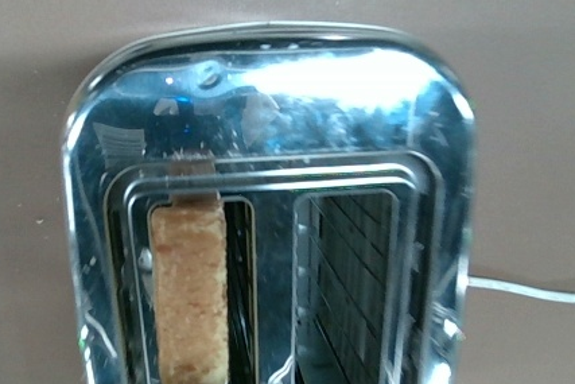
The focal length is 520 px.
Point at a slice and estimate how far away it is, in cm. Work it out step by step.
Position in the image: (194, 298)
Edges: (154, 305), (227, 303)
Apparent span = √((227 − 154)² + (305 − 303)²) = 73 px
Physical span ≈ 2.0 cm
Depth = focal length × physical span ÷ apparent span = 520 × 2.0 ÷ 73 = 14.2 cm
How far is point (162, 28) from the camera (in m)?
0.330
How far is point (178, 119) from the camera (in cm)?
16.8
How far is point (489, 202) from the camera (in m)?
0.384
